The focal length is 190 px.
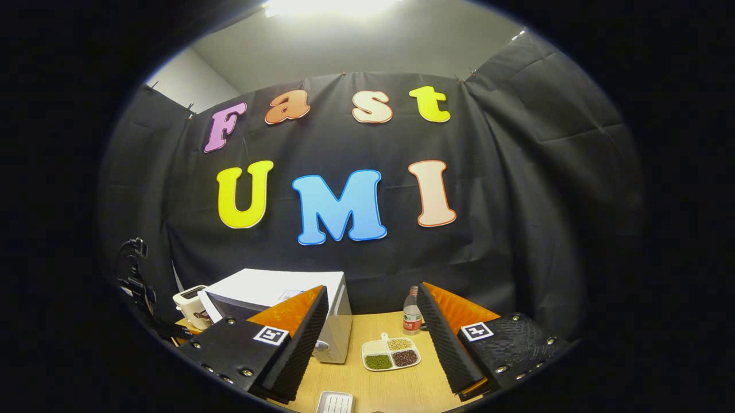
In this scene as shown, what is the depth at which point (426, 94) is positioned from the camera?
0.732 metres

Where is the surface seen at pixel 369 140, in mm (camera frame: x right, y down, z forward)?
(2, -329, 715)

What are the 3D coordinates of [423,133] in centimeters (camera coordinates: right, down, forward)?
(24.3, -38.8, 73.0)

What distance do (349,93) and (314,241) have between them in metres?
0.786

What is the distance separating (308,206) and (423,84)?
0.927 m

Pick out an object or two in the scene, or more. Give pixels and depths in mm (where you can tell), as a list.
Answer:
- white tray (335, 403)
- microwave (275, 284): 457 mm

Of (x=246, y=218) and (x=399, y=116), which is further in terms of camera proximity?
(x=399, y=116)

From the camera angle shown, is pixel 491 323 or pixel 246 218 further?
pixel 246 218

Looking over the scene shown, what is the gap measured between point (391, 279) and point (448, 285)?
0.258 m

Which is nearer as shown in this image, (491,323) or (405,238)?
(491,323)

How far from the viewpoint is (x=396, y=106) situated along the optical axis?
73.1 cm

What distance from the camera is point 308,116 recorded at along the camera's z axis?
68.9 centimetres

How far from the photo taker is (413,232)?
2.309 ft

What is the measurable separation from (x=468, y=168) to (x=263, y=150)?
0.899 metres

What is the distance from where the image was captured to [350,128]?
70.7 centimetres

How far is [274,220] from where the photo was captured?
66.0 centimetres

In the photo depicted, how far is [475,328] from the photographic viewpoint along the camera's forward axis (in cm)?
6.2

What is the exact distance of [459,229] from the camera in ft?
2.282
